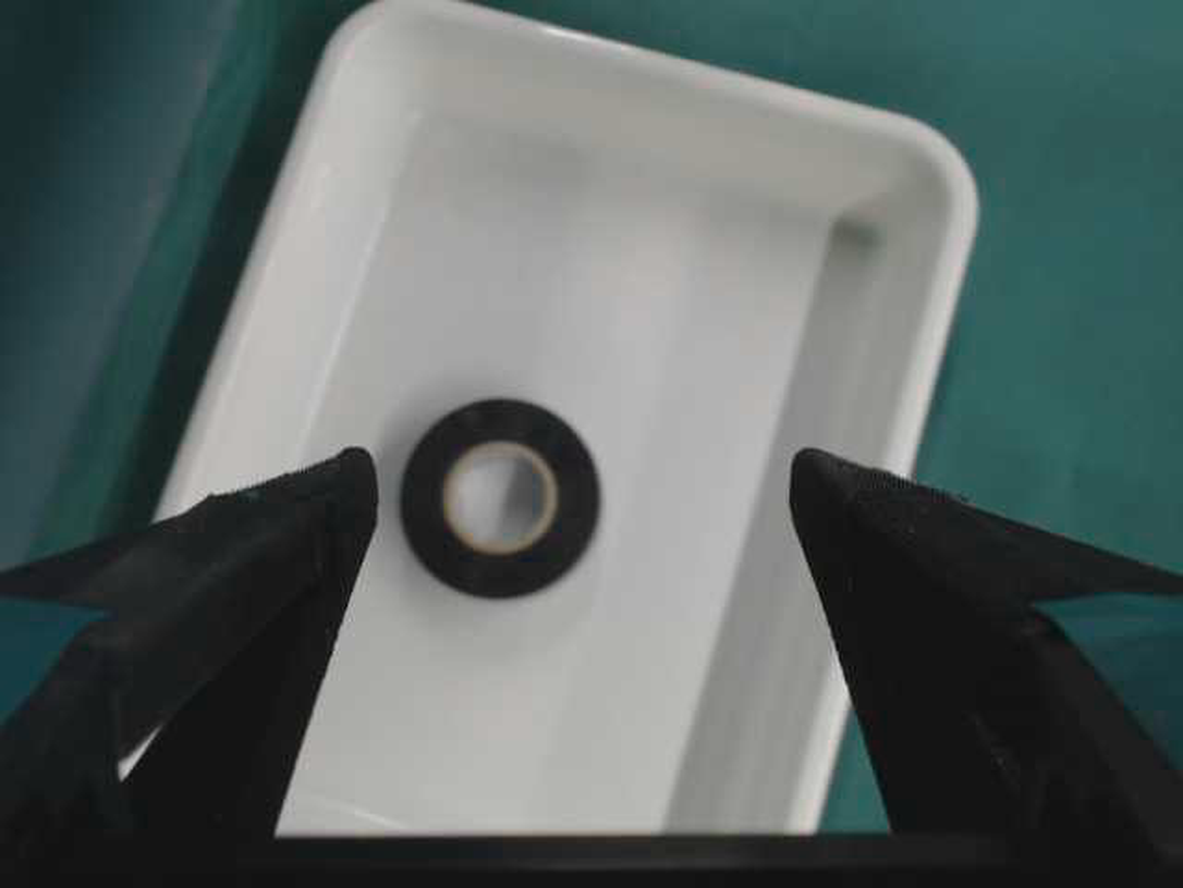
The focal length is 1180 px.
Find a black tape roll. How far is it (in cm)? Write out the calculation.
Position in the image: (477, 572)
Opposite edges: (500, 400), (500, 596)
Apparent size = 596 − 400 = 196 px
Real size ≈ 6.5 cm
Depth = focal length × real size / apparent size = 1180 × 6.5 / 196 = 39.1 cm
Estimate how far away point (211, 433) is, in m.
0.375
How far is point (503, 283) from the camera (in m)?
0.425
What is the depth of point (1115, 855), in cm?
8.5
